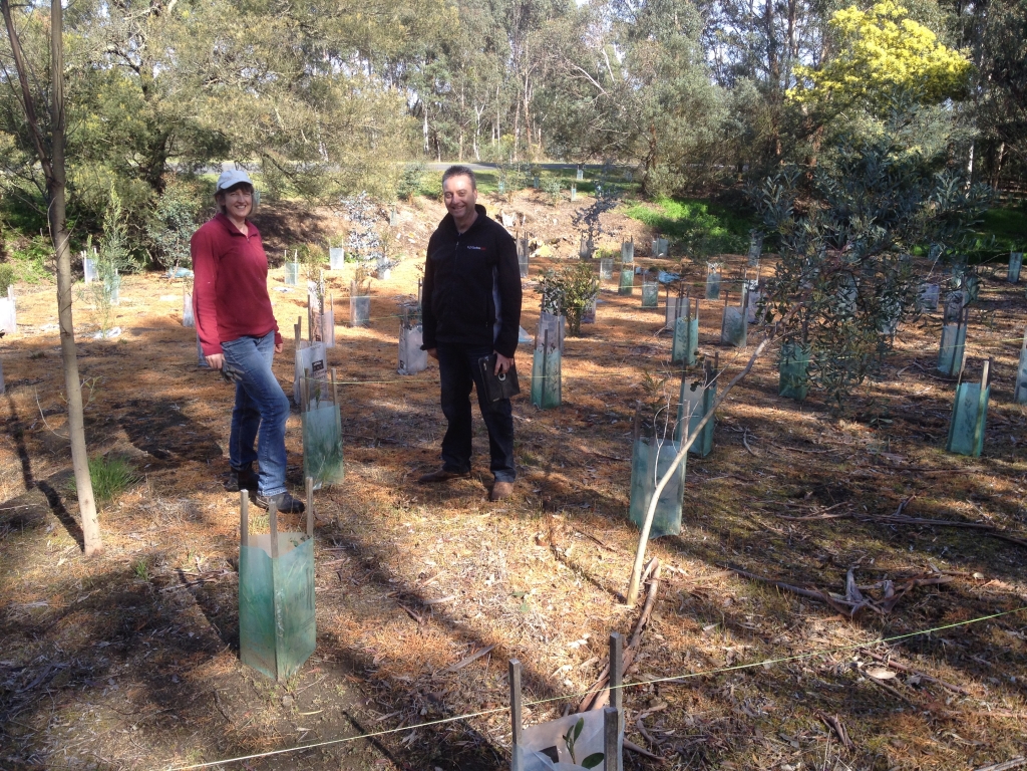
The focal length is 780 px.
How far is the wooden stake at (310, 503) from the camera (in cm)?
259.2
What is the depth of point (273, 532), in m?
2.479
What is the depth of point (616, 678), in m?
1.872
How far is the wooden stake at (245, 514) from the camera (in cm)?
245.9
